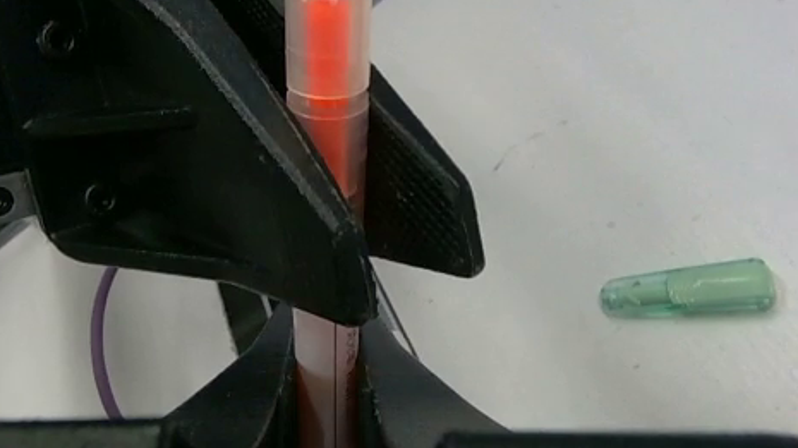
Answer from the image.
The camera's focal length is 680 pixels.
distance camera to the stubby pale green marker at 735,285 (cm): 34.6
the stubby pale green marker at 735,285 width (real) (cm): 2.4
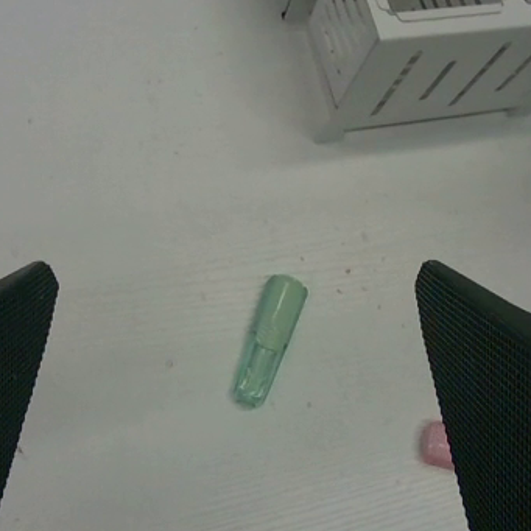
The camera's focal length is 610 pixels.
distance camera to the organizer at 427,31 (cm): 33.8
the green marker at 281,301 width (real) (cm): 2.4
